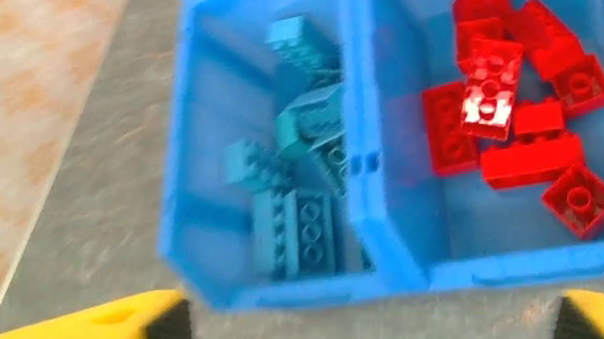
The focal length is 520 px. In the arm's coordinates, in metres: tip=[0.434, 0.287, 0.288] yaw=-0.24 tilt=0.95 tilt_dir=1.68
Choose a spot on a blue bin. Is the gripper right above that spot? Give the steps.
Blue bin: at (537, 263)
Spot straight below the gripper: (563, 333)
Error right in the image: about -0.002 m
Error up in the image: about 0.037 m
Image right, in the arm's axes = (cos(yaw), sin(yaw)) = (cos(-0.24), sin(-0.24)) = (0.971, -0.238)
Image up, in the arm's axes = (-sin(yaw), cos(yaw)) = (0.238, 0.971)
Move = error right * image right + error up * image up = -0.002 * (0.971, -0.238) + 0.037 * (0.238, 0.971) = (0.007, 0.036) m
New position = tip + move = (0.434, 0.287) + (0.007, 0.036) = (0.441, 0.323) m
Distance to move = sqrt(0.007^2 + 0.036^2) = 0.037 m
Lined up (within 0.02 m)? 0.037 >= 0.02, so no
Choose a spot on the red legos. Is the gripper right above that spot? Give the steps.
Red legos: at (491, 91)
Spot straight below the gripper: (563, 333)
Error right in the image: about -0.018 m
Error up in the image: about 0.150 m
Image right, in the arm's axes = (cos(yaw), sin(yaw)) = (cos(-0.24), sin(-0.24)) = (0.971, -0.238)
Image up, in the arm's axes = (-sin(yaw), cos(yaw)) = (0.238, 0.971)
Move = error right * image right + error up * image up = -0.018 * (0.971, -0.238) + 0.150 * (0.238, 0.971) = (0.018, 0.150) m
New position = tip + move = (0.434, 0.287) + (0.018, 0.150) = (0.452, 0.437) m
Distance to move = sqrt(0.018^2 + 0.150^2) = 0.151 m
Lined up (within 0.02 m)? 0.151 >= 0.02, so no
